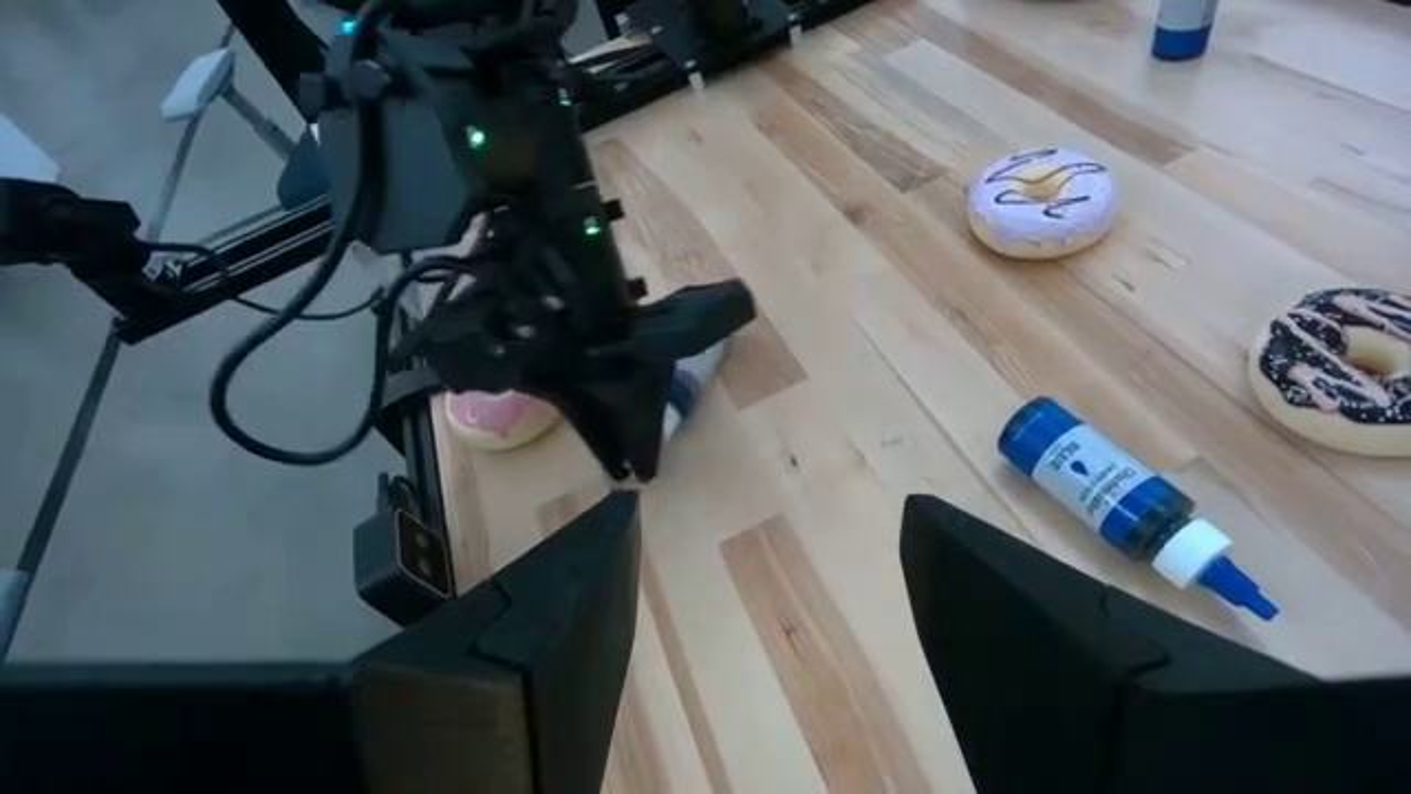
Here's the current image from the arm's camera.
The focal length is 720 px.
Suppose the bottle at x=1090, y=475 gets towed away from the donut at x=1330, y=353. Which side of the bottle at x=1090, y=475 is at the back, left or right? right
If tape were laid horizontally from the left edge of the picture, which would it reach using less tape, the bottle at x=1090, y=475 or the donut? the bottle
